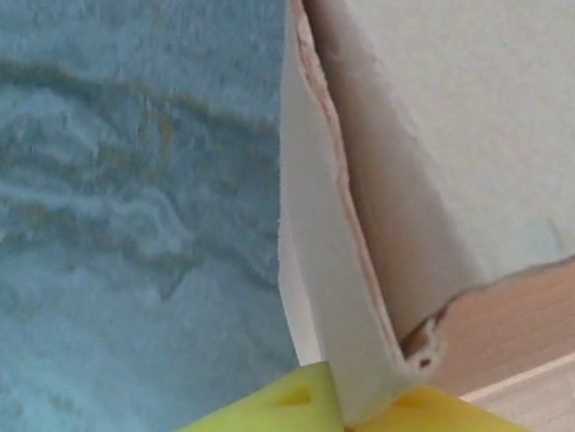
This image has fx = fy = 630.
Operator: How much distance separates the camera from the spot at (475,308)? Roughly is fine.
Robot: 14 centimeters
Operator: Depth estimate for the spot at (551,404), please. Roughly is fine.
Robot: 14 centimeters
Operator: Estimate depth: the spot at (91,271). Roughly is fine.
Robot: 21 centimeters
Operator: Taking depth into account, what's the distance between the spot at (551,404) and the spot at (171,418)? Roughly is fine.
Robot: 12 centimeters
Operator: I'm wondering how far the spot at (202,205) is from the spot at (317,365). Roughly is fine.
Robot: 13 centimeters
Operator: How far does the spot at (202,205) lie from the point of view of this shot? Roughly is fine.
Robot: 21 centimeters
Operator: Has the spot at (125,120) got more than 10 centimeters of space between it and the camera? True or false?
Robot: true
